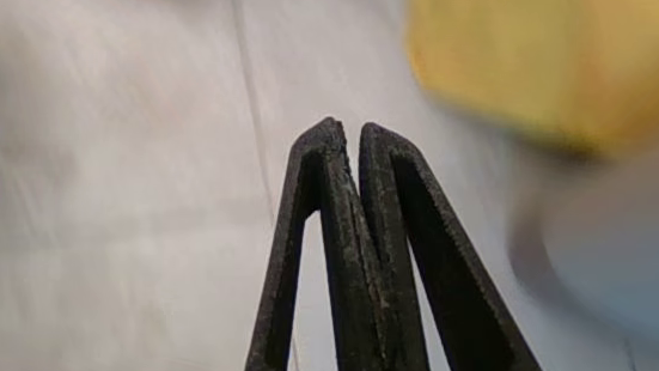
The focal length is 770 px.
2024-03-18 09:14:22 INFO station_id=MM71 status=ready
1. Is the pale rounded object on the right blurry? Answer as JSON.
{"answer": "yes"}
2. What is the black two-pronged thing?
Gripper fingers
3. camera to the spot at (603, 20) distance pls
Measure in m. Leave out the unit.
0.496
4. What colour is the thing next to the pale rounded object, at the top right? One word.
Yellow
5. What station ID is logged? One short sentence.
The station ID is MM71.
